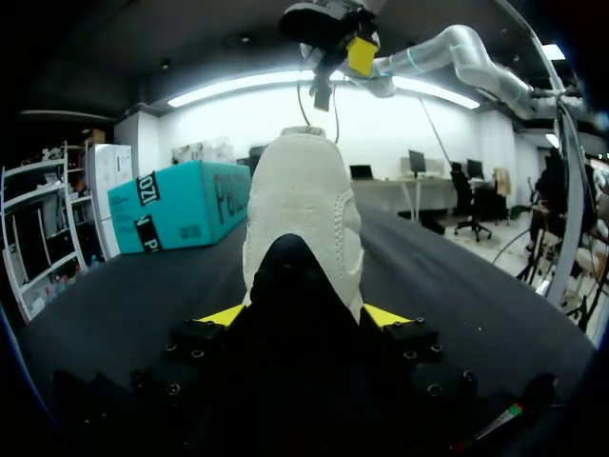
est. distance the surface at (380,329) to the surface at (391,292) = 0.10 m
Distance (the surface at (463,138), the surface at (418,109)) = 1.28 m
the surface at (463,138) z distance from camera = 2.90 m
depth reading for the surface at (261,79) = 2.31 m
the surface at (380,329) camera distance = 0.08 m
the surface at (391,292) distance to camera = 0.16 m
